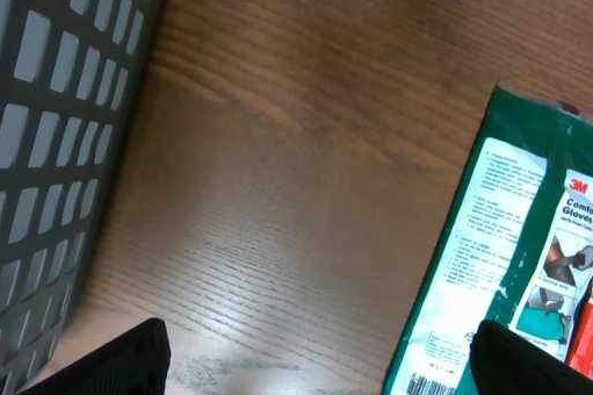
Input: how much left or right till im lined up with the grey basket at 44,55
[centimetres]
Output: 11.0 centimetres left, roughly.
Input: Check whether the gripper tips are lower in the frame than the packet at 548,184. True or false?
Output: True.
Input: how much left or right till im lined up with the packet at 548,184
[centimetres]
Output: 17.9 centimetres right, roughly.
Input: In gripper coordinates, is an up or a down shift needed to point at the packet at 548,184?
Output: The gripper should go down.
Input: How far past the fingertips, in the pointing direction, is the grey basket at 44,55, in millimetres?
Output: 93 millimetres or so.
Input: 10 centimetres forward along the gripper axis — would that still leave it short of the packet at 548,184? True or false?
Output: True.
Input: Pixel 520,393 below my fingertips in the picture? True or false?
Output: True.
